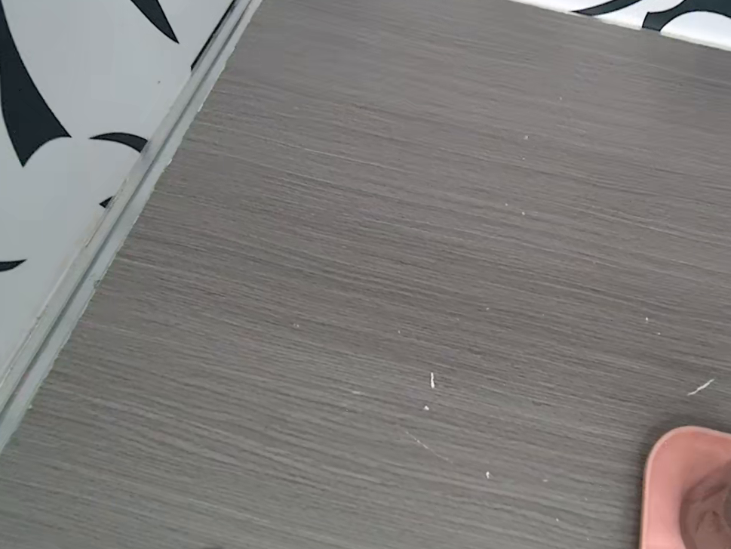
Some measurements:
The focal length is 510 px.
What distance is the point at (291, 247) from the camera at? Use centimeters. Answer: 40.1 centimeters
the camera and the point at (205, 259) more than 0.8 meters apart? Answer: no
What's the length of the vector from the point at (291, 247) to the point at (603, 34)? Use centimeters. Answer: 35.7 centimeters
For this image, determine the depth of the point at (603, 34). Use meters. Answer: 0.467 meters
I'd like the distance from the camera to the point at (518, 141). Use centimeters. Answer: 42.1 centimeters
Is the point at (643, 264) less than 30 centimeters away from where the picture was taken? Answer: no
